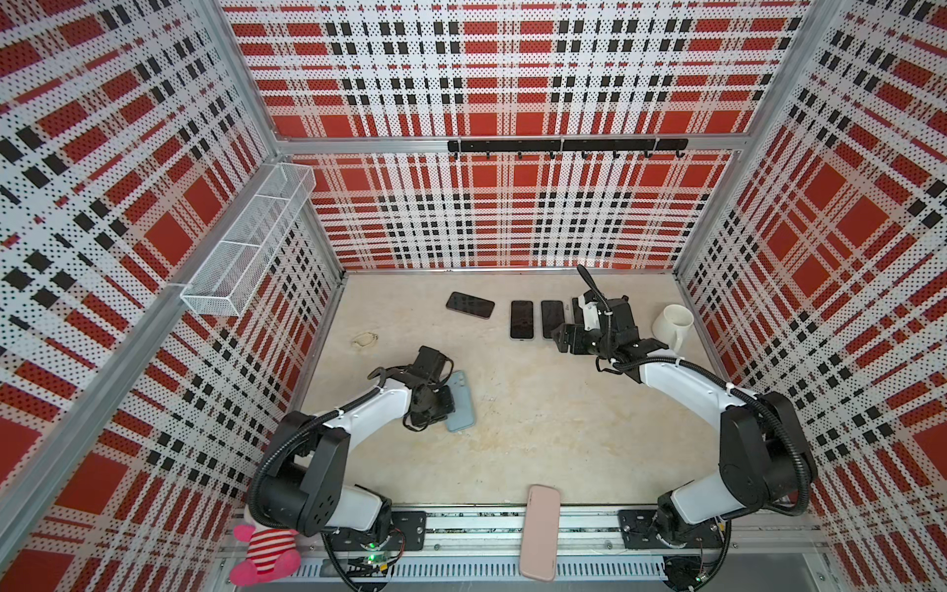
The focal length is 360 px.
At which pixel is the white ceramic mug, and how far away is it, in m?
(672, 326), 0.991 m
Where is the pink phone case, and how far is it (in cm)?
(542, 511), 75.9 cm
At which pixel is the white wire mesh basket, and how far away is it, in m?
(239, 262), 0.728 m
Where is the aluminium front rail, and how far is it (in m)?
(463, 541), 0.742 m
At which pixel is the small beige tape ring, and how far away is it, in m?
(366, 339), 1.056 m
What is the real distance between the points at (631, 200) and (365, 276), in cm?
89.9
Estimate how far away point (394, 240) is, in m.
1.19
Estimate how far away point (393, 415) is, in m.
0.60
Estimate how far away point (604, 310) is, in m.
0.71
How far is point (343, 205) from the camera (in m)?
1.08
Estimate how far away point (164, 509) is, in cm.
61.8
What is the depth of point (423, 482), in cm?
81.8
